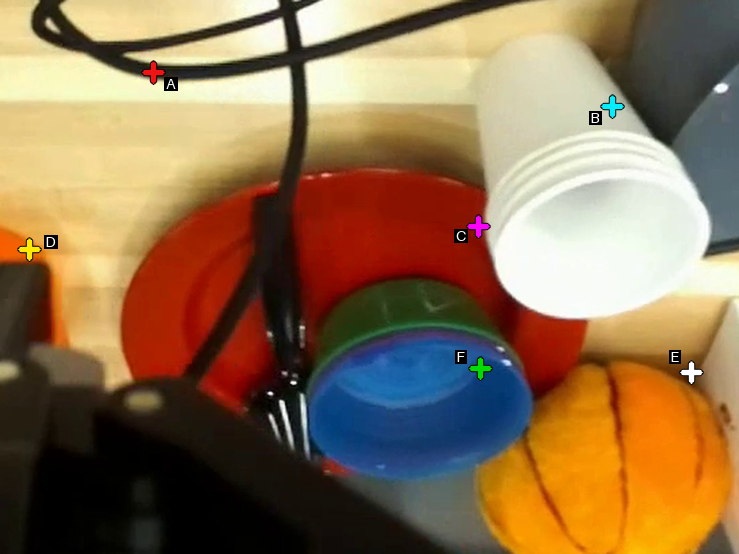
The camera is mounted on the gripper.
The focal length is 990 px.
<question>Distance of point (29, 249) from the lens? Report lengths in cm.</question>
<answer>46.2 cm</answer>
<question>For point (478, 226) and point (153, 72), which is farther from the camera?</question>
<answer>Point (478, 226)</answer>
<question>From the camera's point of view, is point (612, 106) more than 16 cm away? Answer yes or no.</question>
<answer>Yes</answer>
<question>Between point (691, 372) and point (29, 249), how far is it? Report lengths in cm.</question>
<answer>36.2 cm</answer>
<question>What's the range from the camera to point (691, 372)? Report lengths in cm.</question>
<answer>58.1 cm</answer>
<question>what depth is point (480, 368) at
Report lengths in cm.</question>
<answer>52.3 cm</answer>
